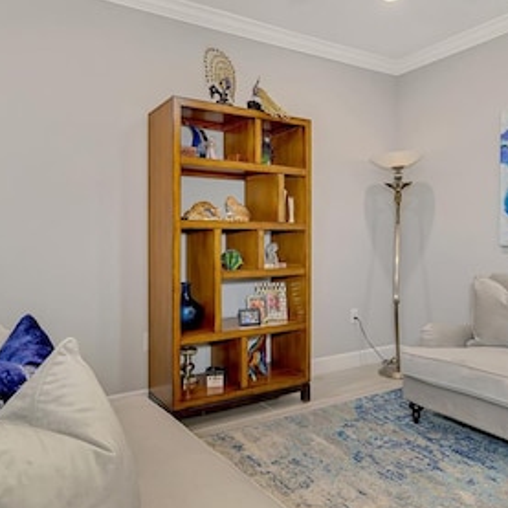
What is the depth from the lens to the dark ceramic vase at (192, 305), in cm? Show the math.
Edge pixels: (187, 281), (189, 331)
Physical span across the line of sight ~ 31.6 cm
Span in the image = sqrt((189 - 187)**2 + (331 - 281)**2) = 50 px
Focal length ~ 470 px
Depth = focal length * physical span / span in the image = 470 * 31.6 / 50 = 297.0 cm
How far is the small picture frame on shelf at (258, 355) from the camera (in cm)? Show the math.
Edge pixels: (258, 335), (258, 381)
Physical span across the line of sight ~ 31.3 cm
Span in the image = 381 - 335 = 46 px
Depth = focal length * physical span / span in the image = 470 * 31.3 / 46 = 319.8 cm
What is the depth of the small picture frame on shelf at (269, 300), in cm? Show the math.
Edge pixels: (269, 280), (269, 324)
Physical span across the line of sight ~ 30.6 cm
Span in the image = 324 - 280 = 44 px
Depth = focal length * physical span / span in the image = 470 * 30.6 / 44 = 326.9 cm
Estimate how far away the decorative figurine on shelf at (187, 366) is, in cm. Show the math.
Edge pixels: (188, 347), (189, 392)
Physical span across the line of sight ~ 29.5 cm
Span in the image = sqrt((189 - 188)**2 + (392 - 347)**2) = 45 px
Depth = focal length * physical span / span in the image = 470 * 29.5 / 45 = 308.1 cm
